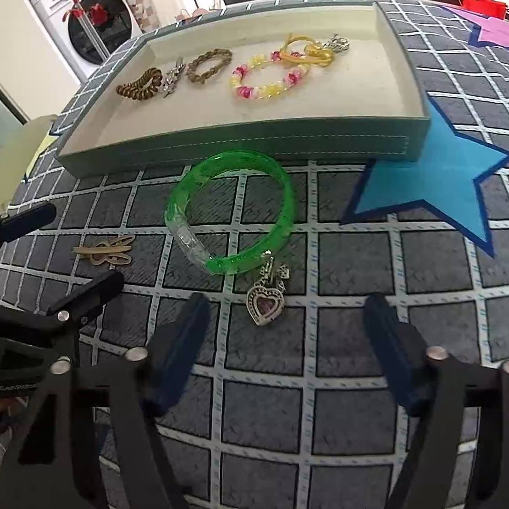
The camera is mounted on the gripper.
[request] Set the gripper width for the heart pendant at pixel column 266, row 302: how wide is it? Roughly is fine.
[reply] 18 millimetres
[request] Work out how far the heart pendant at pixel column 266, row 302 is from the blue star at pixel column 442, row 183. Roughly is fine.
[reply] 121 millimetres
